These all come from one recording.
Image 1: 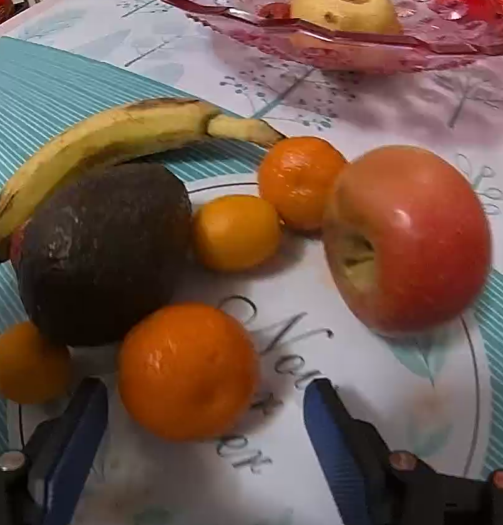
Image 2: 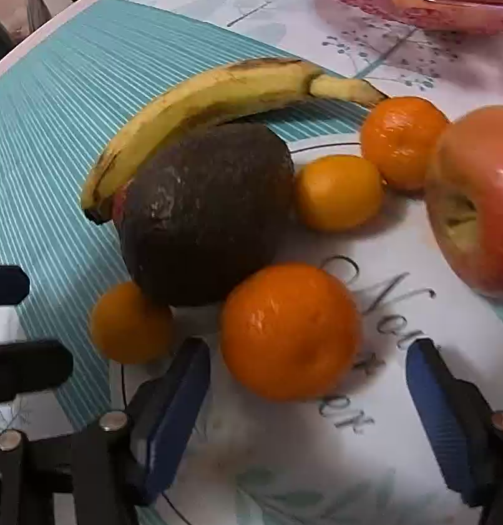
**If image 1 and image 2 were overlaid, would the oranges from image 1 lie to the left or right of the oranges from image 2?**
left

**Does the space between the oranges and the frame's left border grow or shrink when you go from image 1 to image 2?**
grow

